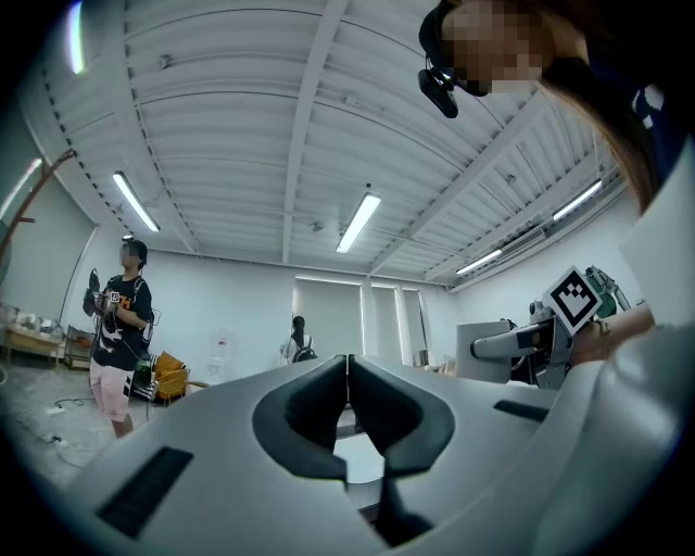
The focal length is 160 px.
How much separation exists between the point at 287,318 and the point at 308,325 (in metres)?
0.492

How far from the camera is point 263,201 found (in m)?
2.202

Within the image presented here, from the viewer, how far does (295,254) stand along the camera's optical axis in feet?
11.875

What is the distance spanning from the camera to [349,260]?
12.951ft

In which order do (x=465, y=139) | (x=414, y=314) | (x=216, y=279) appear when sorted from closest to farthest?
(x=465, y=139), (x=216, y=279), (x=414, y=314)

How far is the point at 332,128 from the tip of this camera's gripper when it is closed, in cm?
203.5

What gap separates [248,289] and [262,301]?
0.409 m

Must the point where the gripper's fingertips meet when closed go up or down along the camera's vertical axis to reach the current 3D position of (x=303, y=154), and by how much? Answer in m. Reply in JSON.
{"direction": "up", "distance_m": 1.453}

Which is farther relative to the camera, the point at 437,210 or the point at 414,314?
the point at 414,314

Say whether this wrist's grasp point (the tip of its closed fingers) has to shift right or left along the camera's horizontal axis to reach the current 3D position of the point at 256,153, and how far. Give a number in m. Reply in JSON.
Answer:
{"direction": "left", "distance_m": 1.072}

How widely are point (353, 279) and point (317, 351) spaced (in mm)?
1975

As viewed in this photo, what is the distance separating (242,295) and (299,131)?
313.3 cm

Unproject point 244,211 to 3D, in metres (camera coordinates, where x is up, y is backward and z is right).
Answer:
(1.037, -2.323, -1.662)

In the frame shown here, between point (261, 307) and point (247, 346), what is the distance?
84.1cm

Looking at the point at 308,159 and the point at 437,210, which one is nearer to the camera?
the point at 308,159

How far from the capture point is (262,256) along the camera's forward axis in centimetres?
335.8

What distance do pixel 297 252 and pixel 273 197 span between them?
151.0 cm

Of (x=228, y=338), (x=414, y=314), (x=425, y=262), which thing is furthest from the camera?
(x=414, y=314)

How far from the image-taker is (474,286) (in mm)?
4705

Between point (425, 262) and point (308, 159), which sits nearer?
point (308, 159)

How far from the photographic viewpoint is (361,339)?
148.13 inches

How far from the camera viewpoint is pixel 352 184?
2047mm

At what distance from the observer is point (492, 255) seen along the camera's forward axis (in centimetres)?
313.2

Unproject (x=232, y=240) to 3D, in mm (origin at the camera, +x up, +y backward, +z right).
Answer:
(707, -2946, -2347)

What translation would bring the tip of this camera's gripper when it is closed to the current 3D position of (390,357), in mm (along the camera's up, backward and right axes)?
(-2060, -3729, 1089)

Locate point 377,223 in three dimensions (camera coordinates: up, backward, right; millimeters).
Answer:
(913, -2793, 532)

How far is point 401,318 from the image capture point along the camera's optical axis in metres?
4.303
